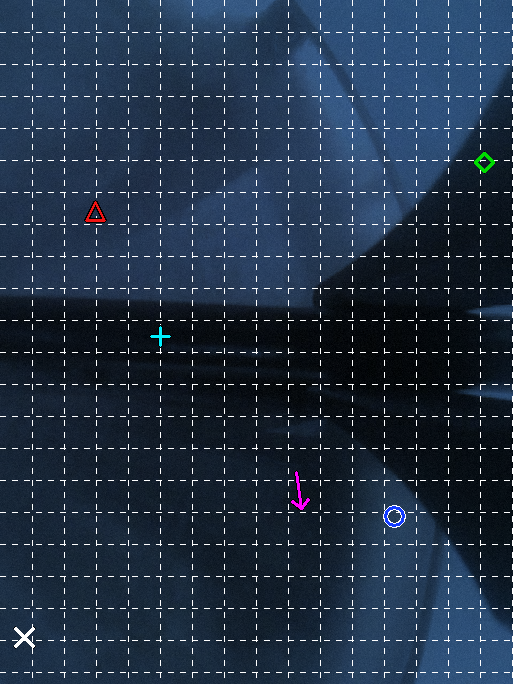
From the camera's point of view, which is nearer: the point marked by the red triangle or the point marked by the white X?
point marked by the white X
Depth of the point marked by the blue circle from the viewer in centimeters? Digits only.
12.3
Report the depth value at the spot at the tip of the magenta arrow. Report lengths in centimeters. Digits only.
11.8
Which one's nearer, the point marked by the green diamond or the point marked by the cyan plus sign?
point marked by the green diamond
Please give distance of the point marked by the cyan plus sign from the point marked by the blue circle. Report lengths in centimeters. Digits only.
6.9
